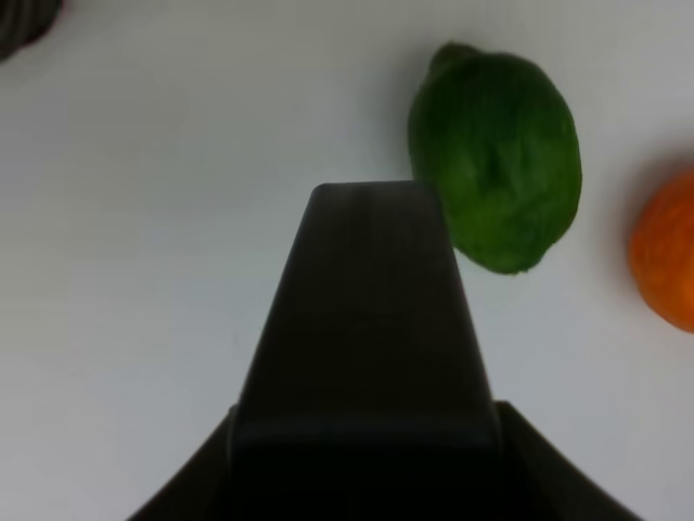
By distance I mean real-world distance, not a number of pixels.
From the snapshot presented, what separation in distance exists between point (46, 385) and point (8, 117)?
0.115 metres

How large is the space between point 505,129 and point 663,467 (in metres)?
0.202

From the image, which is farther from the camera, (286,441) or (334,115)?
(334,115)

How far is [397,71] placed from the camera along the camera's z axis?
0.900 feet

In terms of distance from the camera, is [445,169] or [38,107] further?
[38,107]

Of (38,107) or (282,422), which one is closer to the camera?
(282,422)

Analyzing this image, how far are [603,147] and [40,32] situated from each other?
23.6 centimetres

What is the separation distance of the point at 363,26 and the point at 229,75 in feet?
0.191

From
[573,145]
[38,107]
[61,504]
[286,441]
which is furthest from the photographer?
[61,504]

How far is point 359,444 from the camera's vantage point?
0.239 ft

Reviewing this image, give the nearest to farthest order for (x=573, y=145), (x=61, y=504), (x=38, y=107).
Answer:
(x=573, y=145) < (x=38, y=107) < (x=61, y=504)

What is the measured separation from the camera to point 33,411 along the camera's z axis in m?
0.293

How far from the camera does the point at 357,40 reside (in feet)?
0.887

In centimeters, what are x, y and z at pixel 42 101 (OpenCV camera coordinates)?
(-12.4, -6.5, 26.6)

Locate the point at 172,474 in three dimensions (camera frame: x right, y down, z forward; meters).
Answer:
(-0.026, 0.030, 0.094)

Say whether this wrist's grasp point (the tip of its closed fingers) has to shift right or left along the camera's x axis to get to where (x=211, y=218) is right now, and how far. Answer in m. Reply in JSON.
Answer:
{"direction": "left", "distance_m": 0.064}

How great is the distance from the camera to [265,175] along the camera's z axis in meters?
0.278

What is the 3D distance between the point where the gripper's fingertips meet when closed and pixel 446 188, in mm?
129

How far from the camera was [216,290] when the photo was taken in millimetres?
288

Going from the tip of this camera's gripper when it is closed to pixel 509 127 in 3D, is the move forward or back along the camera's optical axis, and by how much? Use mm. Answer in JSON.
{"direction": "forward", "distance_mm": 99}

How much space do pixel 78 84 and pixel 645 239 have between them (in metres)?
0.238

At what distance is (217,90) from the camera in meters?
0.270

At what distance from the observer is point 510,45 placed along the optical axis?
10.93 inches

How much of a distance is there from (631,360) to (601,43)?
14.4 cm

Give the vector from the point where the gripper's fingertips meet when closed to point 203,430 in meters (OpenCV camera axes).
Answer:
(-0.071, 0.045, 0.177)

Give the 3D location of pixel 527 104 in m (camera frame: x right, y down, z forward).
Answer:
(0.059, -0.054, 0.224)

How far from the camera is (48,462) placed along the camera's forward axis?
298mm
